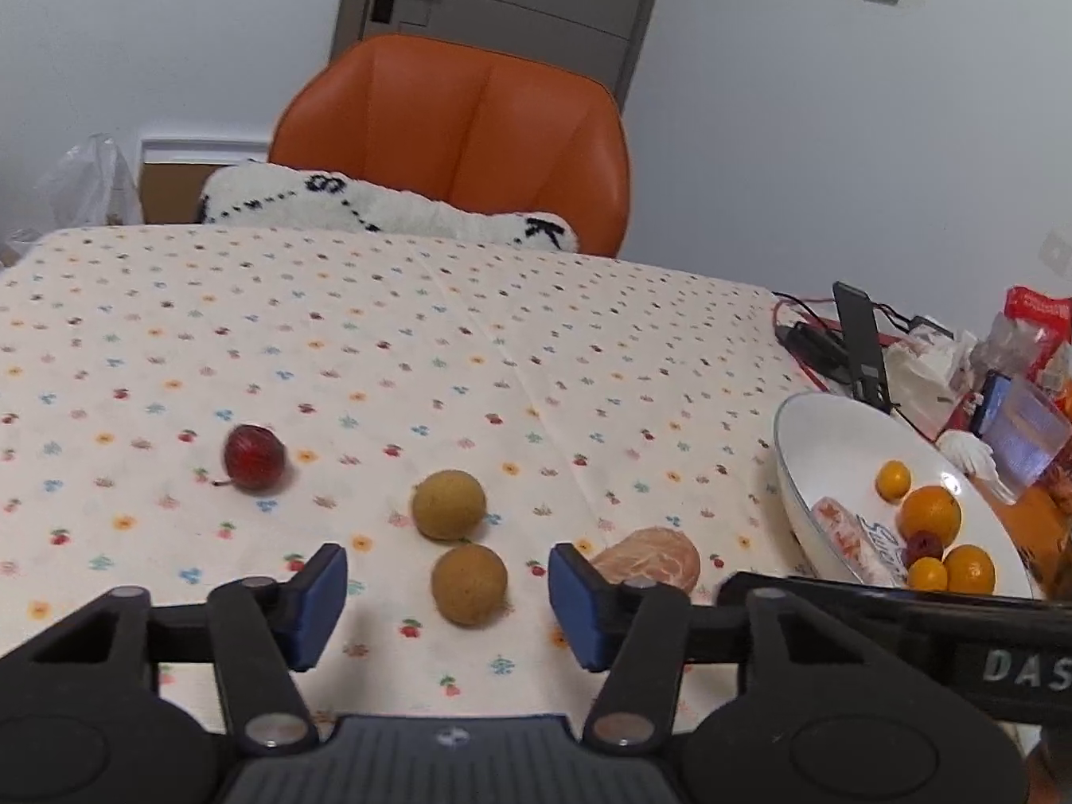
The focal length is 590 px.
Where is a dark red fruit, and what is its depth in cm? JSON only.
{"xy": [254, 456], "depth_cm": 20.9}
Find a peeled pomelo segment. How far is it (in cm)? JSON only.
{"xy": [648, 557], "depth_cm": 20.9}
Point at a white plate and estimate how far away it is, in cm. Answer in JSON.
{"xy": [823, 441], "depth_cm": 30.4}
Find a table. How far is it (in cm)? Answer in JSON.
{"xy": [217, 329], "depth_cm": 30.1}
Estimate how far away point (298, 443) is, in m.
0.245
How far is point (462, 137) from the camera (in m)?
0.746
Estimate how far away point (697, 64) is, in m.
1.262
